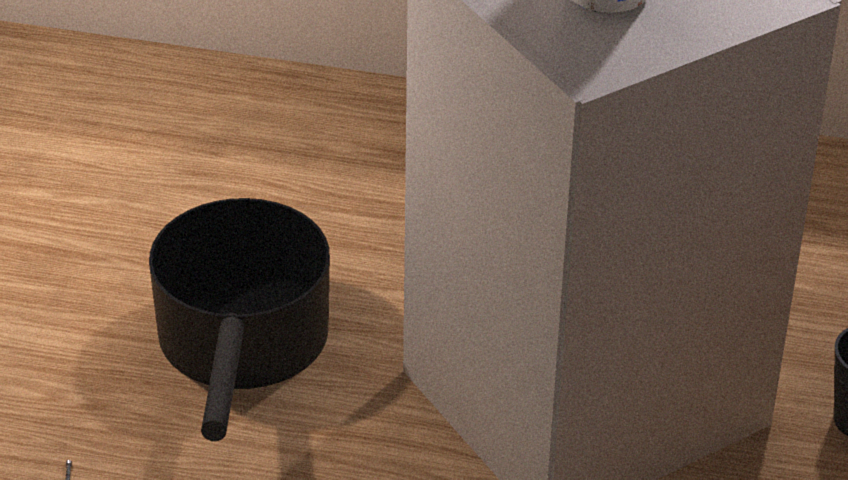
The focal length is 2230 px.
Range to the pot seen at [240, 278]? Reply in plain English.
Answer:
The image puts the pot seen at [240, 278] at a depth of 2.21 metres.
Which one is deeper in the image, the spot at [554, 442] or the spot at [37, 116]? Reply in plain English.
Answer:
Of the pair the spot at [37, 116] and the spot at [554, 442], the one farther out is the spot at [37, 116].
I want to know how far the spot at [692, 363] is from the camera. Reply in plain English.
Answer:
The range from the camera to the spot at [692, 363] is 1.94 metres.
Estimate how far from the lens the spot at [799, 171] is. Reply in plain English.
Answer:
The range from the camera to the spot at [799, 171] is 1.87 metres.
